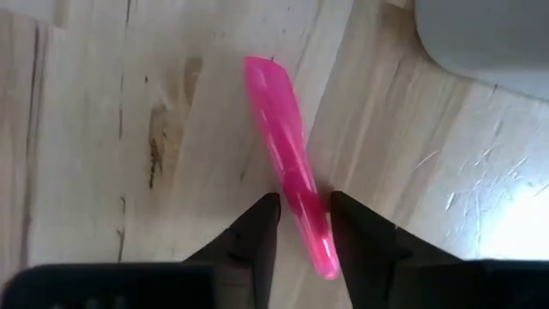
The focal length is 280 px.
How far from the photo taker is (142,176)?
3.52 inches

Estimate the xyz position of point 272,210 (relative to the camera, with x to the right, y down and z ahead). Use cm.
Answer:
(-0.2, 1.7, 8.6)

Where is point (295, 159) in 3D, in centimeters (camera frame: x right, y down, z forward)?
(0.5, 0.1, 8.4)

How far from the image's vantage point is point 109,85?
0.082 meters

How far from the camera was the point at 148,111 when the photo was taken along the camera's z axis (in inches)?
3.33

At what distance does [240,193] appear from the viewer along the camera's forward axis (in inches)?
3.57

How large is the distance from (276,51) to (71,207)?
0.082 metres

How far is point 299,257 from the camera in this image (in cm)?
9.7

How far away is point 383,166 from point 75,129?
0.100 metres

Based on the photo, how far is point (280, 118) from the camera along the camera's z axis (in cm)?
8.1

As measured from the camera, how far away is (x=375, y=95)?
89 millimetres

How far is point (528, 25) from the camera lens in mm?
67

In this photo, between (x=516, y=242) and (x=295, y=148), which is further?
(x=516, y=242)

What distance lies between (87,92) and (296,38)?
64mm

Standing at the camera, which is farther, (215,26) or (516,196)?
(516,196)

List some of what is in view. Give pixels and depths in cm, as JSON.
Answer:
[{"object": "pink marker", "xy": [287, 138], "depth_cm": 8.2}]
